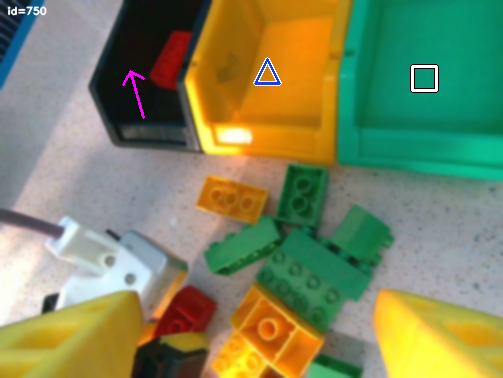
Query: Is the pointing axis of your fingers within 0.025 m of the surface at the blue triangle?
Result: No
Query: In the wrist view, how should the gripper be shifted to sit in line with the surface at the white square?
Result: 0.140 m right and 0.044 m up to line up with the surface at the white square.
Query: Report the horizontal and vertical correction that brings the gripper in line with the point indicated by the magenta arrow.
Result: It needs 0.136 m left and 0.043 m up.
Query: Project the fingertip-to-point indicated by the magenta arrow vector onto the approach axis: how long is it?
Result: Something like 0.287 m.
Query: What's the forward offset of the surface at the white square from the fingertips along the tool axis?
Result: 0.199 m along the approach axis.
